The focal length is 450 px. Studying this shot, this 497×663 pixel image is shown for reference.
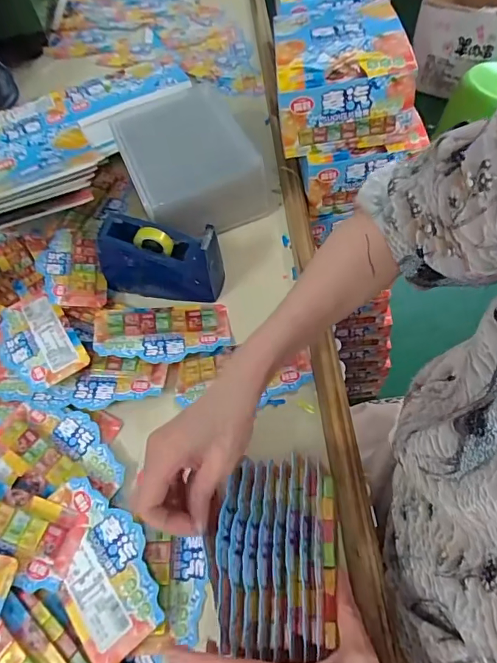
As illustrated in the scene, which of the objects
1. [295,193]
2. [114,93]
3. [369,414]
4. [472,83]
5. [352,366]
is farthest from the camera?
[472,83]

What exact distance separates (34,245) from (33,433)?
26.3cm

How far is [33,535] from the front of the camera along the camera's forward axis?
38.5cm

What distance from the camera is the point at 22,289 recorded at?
559 millimetres

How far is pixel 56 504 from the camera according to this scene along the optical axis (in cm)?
40.6

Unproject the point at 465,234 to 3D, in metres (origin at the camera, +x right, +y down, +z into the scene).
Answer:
(0.135, -0.060, 0.280)

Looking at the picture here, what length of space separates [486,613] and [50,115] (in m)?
0.810

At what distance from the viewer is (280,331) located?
354 mm

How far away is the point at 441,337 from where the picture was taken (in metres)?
1.162

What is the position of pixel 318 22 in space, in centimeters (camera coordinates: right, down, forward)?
(8.9, -39.3, 57.3)

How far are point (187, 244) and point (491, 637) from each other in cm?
42.3

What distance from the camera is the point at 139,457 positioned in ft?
1.455

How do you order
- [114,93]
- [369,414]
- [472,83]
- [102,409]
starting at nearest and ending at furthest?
[102,409], [369,414], [114,93], [472,83]

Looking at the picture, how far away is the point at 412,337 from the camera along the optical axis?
3.825 feet

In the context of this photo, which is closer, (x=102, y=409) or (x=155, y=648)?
(x=155, y=648)

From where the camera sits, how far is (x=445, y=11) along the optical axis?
1.400m

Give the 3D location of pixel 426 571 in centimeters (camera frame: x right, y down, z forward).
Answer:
(14.0, 18.8, 35.4)

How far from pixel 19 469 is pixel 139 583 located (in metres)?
0.167

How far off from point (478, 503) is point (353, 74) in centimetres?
45.2

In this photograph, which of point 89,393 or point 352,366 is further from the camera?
point 352,366

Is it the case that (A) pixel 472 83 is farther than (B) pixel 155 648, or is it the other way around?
(A) pixel 472 83

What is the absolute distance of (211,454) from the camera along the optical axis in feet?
1.074

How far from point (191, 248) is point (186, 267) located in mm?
22
